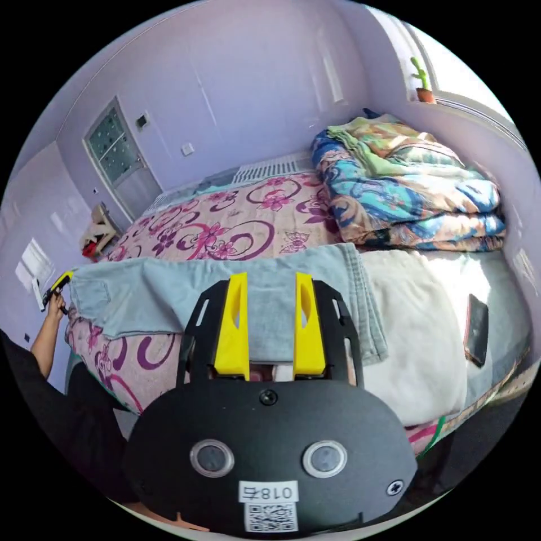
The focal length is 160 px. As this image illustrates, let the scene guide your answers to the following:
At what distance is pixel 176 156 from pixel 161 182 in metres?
0.341

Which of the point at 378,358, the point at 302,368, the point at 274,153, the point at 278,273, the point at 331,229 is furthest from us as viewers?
the point at 274,153

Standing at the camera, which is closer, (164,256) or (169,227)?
(164,256)

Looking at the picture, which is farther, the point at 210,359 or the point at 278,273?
the point at 278,273

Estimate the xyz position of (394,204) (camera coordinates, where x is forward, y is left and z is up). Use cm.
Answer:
(25.1, -25.5, 15.0)

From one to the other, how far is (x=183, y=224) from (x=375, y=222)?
68.3 cm

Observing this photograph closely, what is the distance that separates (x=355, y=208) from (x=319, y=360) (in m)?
0.345

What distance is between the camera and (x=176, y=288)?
0.356 m

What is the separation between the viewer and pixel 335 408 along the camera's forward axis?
0.040m

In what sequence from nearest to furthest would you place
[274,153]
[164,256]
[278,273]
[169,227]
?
[278,273], [164,256], [169,227], [274,153]

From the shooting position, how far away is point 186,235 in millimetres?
536

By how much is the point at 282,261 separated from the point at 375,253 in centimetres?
19.4

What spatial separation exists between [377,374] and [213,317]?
20.5 cm

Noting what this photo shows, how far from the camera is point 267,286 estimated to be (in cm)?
28.4

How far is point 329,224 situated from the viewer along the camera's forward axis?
1.323ft

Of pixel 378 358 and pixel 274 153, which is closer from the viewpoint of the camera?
pixel 378 358

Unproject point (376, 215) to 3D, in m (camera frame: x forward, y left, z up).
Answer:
(0.266, -0.211, 0.125)

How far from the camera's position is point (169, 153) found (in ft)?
3.153

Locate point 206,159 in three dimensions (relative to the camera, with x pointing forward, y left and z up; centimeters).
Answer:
(104.5, 54.3, 97.5)

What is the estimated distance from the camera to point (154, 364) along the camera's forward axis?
247mm

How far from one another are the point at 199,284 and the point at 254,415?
36.7cm

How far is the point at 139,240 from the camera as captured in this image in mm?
651

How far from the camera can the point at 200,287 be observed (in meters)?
0.356
